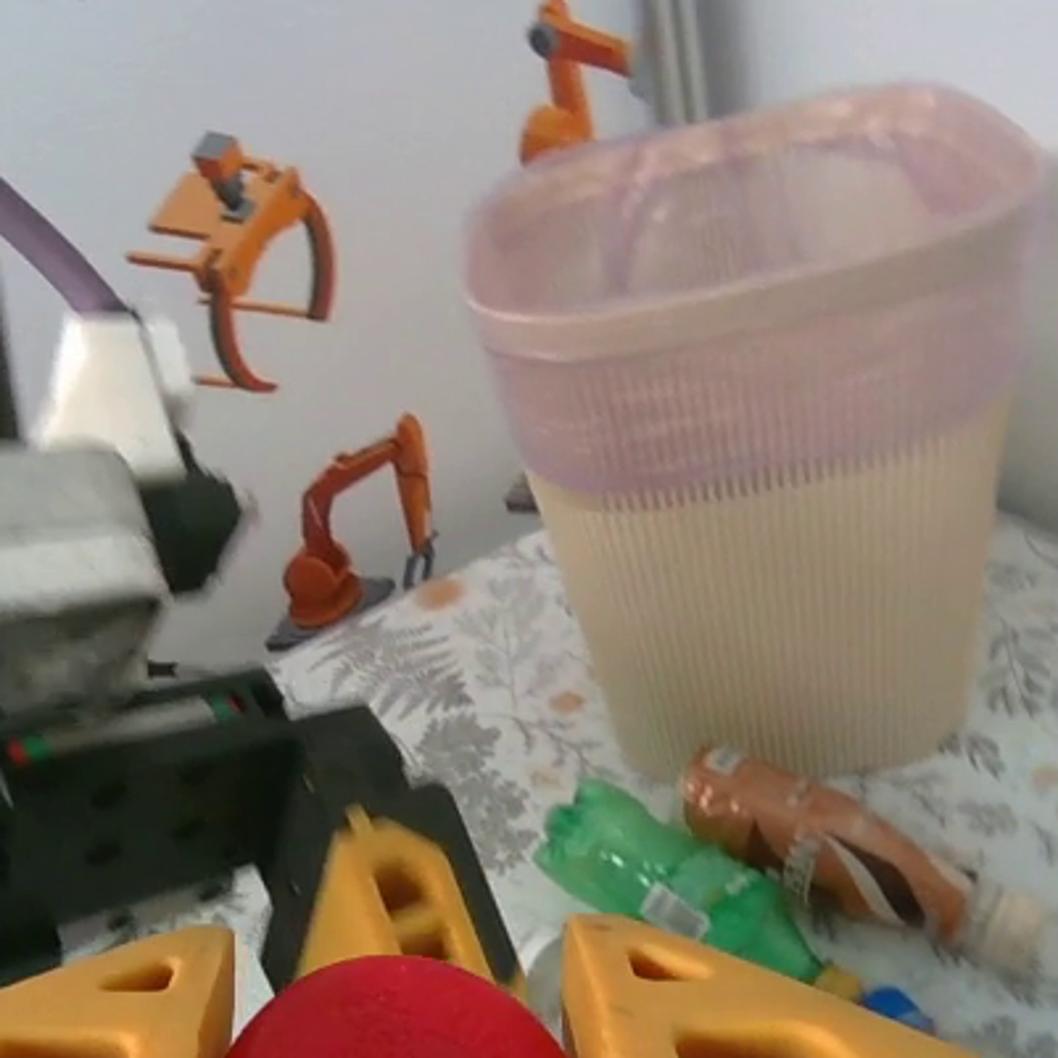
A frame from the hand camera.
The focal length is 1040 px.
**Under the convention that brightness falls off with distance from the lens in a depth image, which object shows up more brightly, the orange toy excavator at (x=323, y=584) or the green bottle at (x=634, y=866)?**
the green bottle

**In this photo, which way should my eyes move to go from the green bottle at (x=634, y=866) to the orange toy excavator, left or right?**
left

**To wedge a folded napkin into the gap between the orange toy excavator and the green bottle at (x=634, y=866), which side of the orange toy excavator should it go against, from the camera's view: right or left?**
right

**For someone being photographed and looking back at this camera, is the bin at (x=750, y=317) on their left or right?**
left

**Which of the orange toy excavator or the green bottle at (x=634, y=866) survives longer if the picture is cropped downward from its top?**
the green bottle

